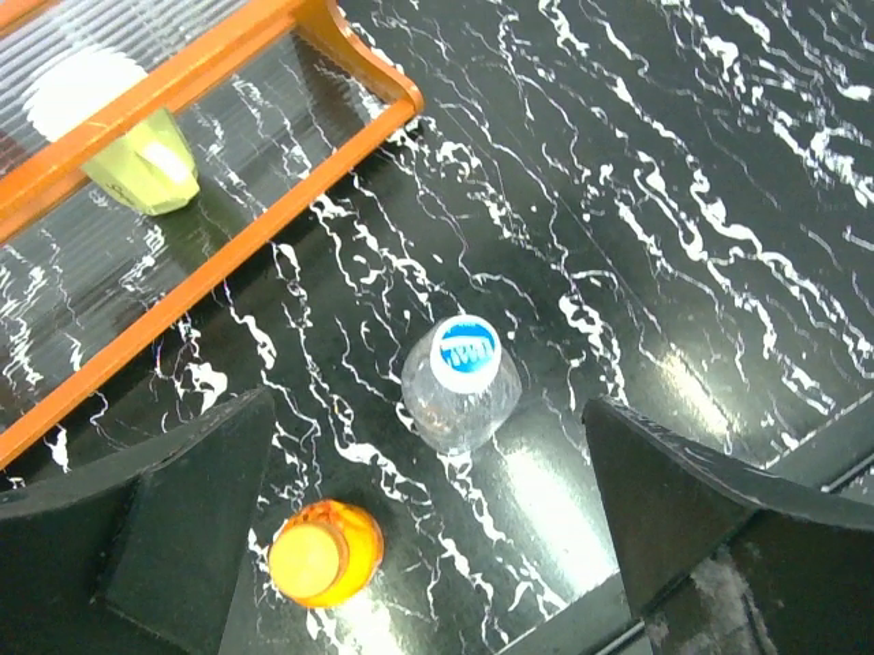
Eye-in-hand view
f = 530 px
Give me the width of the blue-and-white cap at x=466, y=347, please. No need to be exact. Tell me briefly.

The real-world width of the blue-and-white cap at x=466, y=347 is close to 0.03 m.

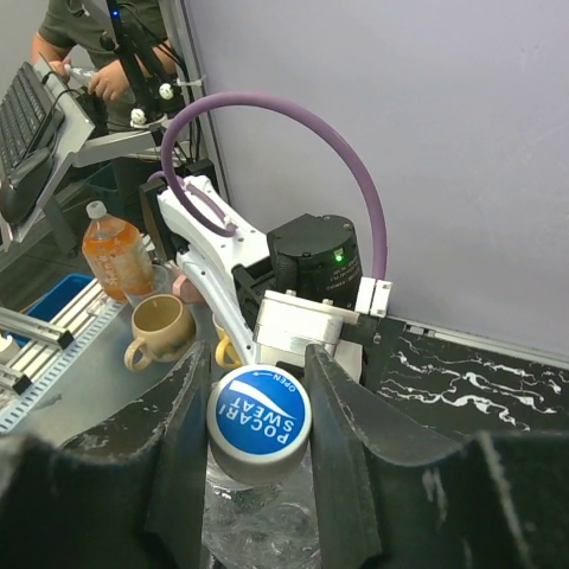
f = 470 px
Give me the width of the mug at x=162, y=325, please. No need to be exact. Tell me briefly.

The real-world width of the mug at x=162, y=325 is close to 0.10 m.

